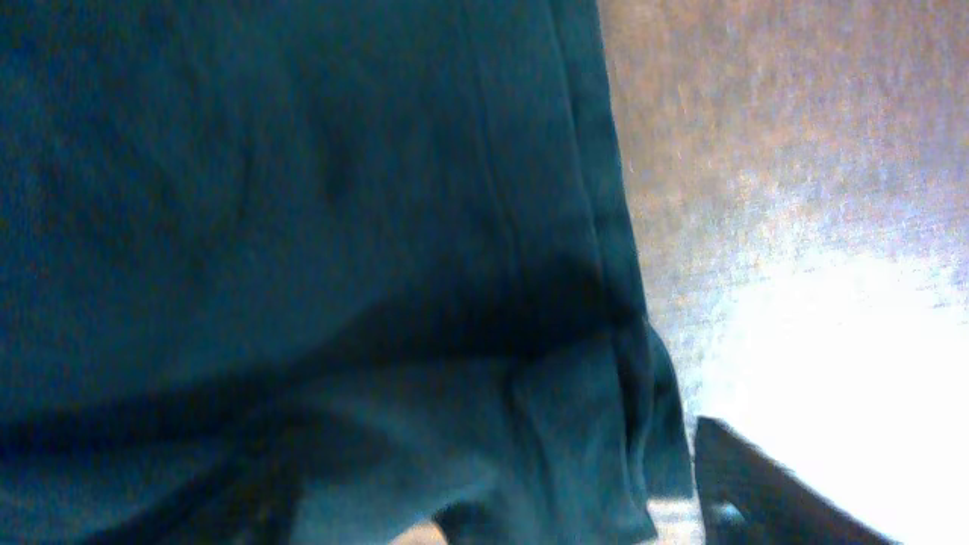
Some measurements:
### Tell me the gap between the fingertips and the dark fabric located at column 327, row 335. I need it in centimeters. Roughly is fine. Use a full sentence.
Measured at the fingertips, my distance to the dark fabric located at column 327, row 335 is 7 cm.

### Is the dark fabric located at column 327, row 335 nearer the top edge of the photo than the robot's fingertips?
Yes.

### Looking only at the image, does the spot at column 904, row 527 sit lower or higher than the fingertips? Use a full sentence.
The spot at column 904, row 527 is lower in the image.

